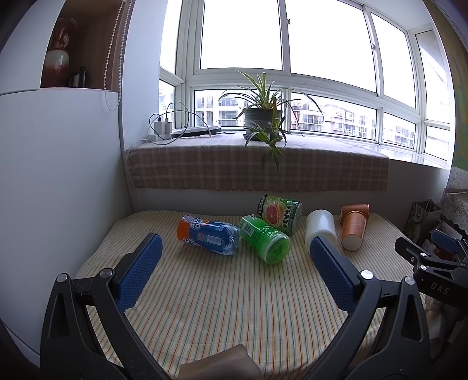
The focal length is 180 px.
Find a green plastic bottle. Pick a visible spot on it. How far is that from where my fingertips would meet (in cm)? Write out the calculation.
Where the fingertips would meet: at (233, 232), depth ≈ 13.1 cm
Green plastic bottle: at (270, 243), depth ≈ 30.8 cm
Ahead = object depth − fingertip depth = 30.8 − 13.1 = 17.7 cm
Right of the fingertips ≈ 6.6 cm
Down from the fingertips ≈ 7.0 cm
Distance = √(ahead² + right² + down²) = √(17.7² + 6.6² + 7.0²) = 20.1 cm
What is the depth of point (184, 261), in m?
0.331
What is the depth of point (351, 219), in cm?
37.1
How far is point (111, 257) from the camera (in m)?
0.302
